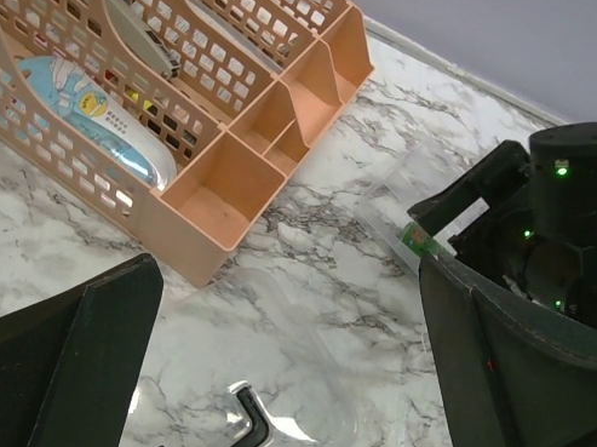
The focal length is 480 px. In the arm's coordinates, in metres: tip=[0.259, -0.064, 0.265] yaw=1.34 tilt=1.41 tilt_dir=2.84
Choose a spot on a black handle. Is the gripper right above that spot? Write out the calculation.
Black handle: pixel (257, 434)
Where the gripper would land: (169, 386)
Error right in the picture ≈ 0.063 m
Error up in the picture ≈ -0.033 m
Picture right, in the arm's axes = (cos(yaw), sin(yaw)) = (cos(1.34), sin(1.34)) = (0.229, 0.973)
Picture up, in the arm's axes = (-sin(yaw), cos(yaw)) = (-0.973, 0.229)
Move = error right × picture right + error up × picture up = 0.063 × (0.229, 0.973) + (-0.033) × (-0.973, 0.229) = (0.047, 0.054) m
New position = tip + move = (0.259, -0.064) + (0.047, 0.054) = (0.306, -0.010) m
Length of the move = √(0.047² + 0.054²) = 0.072 m
Lined up (within 0.02 m)? 0.072 ≥ 0.02, so no
